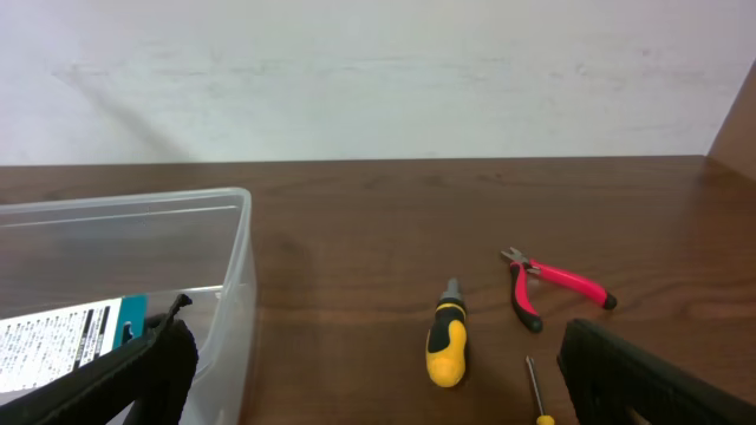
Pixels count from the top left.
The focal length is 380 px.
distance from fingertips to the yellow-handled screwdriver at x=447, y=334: 193 millimetres
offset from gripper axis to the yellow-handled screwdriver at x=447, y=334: right 51 millimetres; down 123 millimetres
